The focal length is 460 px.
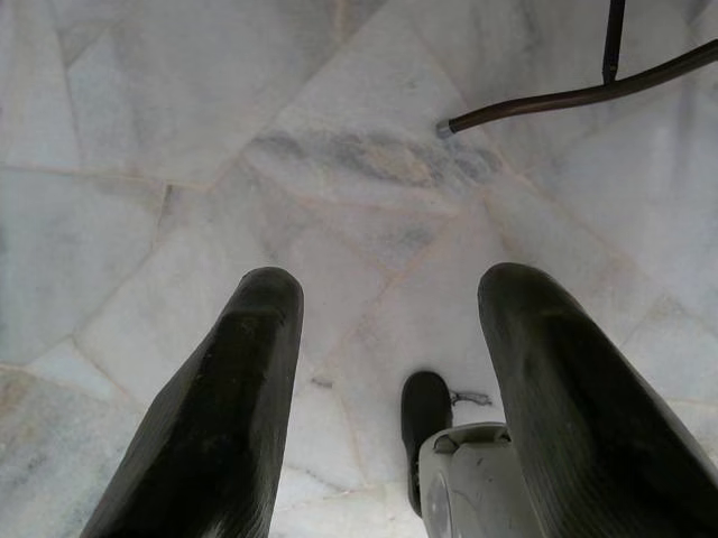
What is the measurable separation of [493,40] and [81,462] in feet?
2.936

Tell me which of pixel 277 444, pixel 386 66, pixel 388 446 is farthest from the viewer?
pixel 386 66

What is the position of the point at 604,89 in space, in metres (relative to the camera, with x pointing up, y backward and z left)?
(0.222, -0.563, -0.298)

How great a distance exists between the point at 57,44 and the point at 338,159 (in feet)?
1.746

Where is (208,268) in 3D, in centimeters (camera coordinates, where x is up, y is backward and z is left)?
(-0.1, -69.3, 23.5)

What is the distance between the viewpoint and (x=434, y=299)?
0.668 meters

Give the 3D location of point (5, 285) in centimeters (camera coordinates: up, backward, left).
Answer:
(-2.7, -70.7, 55.7)

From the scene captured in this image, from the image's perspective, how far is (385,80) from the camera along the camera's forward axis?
72.1 cm

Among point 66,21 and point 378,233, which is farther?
point 66,21

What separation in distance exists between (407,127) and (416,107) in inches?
1.43

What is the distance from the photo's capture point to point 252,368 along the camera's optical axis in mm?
63

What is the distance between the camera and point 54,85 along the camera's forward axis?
0.759m

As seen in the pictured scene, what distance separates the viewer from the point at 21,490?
2.174 feet

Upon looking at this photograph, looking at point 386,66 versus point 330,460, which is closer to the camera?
point 330,460

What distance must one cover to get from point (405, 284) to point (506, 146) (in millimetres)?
263

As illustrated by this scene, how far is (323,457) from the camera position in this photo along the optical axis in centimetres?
64.5

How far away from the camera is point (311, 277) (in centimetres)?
68.1

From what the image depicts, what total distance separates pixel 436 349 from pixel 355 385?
0.128 m

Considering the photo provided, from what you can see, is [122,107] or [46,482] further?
[122,107]

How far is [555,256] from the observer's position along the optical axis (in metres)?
0.672

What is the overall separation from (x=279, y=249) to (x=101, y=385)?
33.3 cm

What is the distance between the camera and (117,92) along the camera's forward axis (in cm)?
74.8

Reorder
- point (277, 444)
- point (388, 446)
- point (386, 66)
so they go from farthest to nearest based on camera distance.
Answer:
point (386, 66)
point (388, 446)
point (277, 444)
